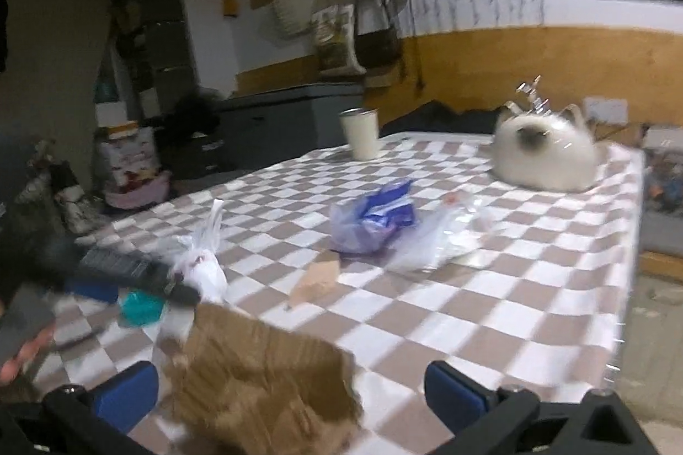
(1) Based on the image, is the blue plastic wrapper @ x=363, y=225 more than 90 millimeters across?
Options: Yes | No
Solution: No
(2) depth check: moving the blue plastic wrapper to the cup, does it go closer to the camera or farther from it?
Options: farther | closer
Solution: farther
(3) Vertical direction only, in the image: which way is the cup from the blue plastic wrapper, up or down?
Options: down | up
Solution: up
